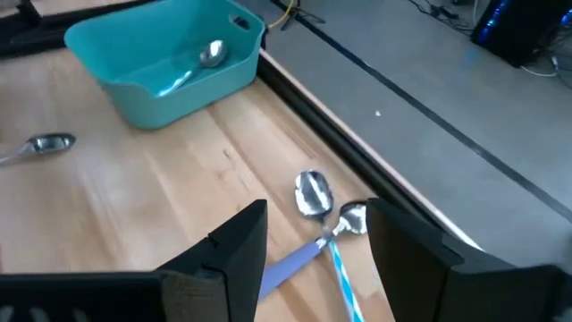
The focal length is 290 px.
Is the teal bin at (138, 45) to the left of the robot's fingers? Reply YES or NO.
YES.

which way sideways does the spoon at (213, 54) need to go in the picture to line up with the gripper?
Right.

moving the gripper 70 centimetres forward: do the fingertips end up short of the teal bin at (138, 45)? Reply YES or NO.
NO.

